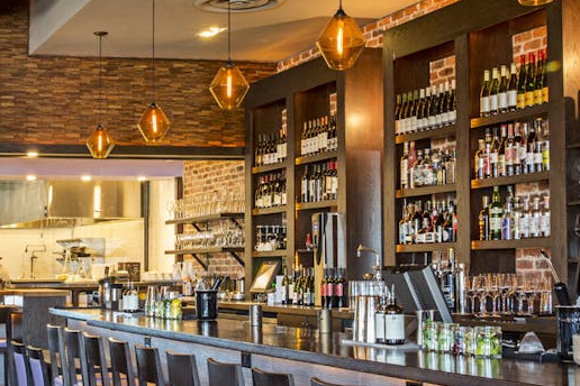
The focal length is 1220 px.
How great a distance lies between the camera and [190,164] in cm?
1422

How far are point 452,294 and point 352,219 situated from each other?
2061mm

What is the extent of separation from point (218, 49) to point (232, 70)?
11.1 ft

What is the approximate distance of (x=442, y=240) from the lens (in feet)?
27.6

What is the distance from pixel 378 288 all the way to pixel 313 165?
5.51 meters

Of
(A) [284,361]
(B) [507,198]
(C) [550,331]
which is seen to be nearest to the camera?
(A) [284,361]

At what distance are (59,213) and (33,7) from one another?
459 centimetres

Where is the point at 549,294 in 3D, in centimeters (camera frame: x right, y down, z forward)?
(150, 59, 718)

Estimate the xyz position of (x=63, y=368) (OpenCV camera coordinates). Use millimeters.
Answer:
(-1246, 966, 6730)

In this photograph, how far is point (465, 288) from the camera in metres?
7.62

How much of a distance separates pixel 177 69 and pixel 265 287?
9.08 ft

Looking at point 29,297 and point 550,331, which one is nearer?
point 550,331

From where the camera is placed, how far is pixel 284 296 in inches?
411

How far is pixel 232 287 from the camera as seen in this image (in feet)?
40.8

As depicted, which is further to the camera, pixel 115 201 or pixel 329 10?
pixel 115 201

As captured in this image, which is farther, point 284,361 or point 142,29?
point 142,29

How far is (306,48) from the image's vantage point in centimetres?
1138

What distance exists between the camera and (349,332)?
5.25 metres

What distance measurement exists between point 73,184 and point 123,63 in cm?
410

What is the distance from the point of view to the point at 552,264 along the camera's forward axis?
707cm

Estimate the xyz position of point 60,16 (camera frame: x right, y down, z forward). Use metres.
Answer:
(-1.95, -1.50, 10.26)

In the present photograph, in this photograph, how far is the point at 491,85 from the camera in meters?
7.97

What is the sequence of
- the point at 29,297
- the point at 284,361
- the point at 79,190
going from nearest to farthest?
the point at 284,361, the point at 29,297, the point at 79,190
